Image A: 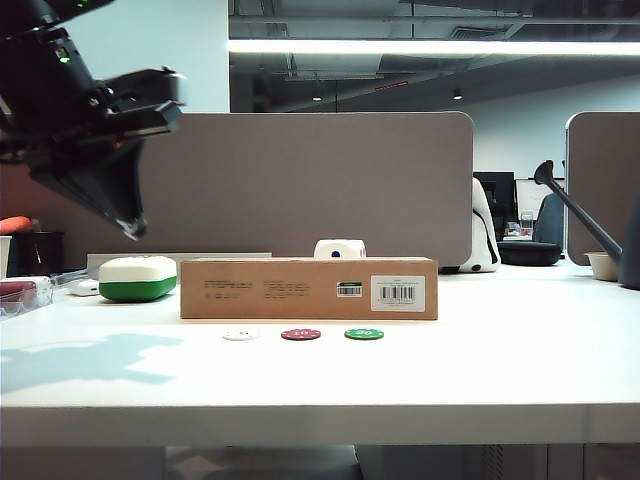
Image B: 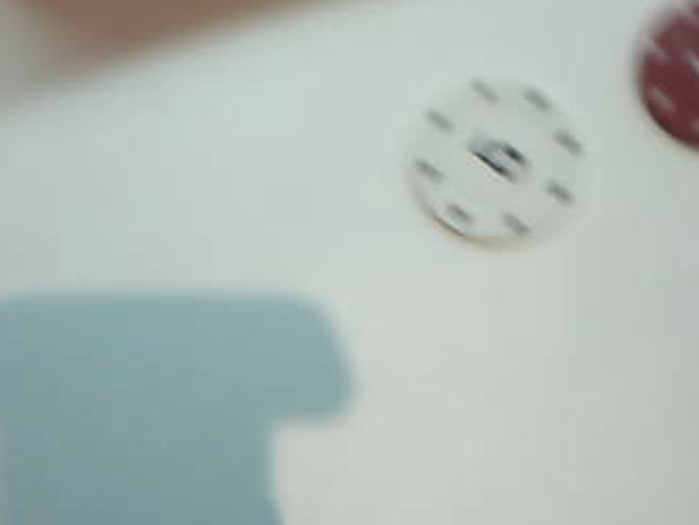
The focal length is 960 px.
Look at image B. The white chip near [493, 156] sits 8.6 inches from the camera.
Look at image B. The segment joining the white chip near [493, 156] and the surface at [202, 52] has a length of 2.8 inches.
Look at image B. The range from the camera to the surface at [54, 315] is 8.3 inches.
